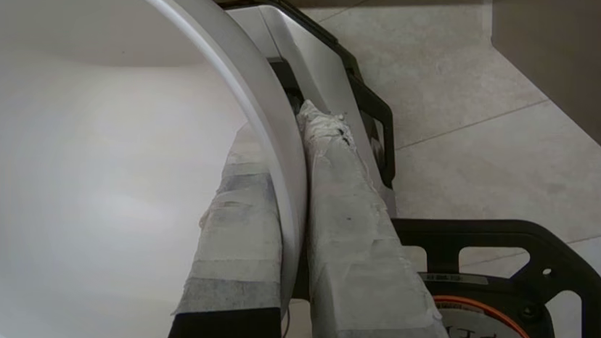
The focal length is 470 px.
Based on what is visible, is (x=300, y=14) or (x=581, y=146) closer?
(x=300, y=14)

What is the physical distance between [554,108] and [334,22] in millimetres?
490

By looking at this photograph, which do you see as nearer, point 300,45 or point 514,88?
point 300,45

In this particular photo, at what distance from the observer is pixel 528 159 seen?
107.3cm

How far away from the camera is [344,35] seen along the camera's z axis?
1031 mm

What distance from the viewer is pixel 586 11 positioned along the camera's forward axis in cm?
45.5

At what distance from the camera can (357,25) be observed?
40.11 inches

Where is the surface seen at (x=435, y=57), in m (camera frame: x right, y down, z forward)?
(0.283, -0.237, 1.019)

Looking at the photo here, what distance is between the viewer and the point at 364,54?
1.04 meters

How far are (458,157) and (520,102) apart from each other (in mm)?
170

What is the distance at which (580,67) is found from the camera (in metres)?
0.47

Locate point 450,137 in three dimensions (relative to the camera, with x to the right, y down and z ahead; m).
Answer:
(0.331, -0.071, 1.084)

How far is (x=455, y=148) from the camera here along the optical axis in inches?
42.96

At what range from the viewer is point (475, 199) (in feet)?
3.71

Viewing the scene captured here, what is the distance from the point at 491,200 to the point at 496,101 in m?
0.23

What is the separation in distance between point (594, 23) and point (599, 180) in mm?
745

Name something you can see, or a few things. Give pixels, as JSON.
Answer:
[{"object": "dish", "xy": [38, 164]}]
